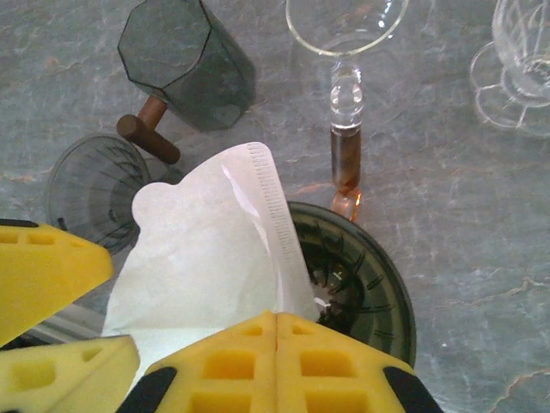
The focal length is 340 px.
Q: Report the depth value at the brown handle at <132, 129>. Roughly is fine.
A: 26 centimeters.
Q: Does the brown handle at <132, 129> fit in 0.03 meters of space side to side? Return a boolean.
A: True
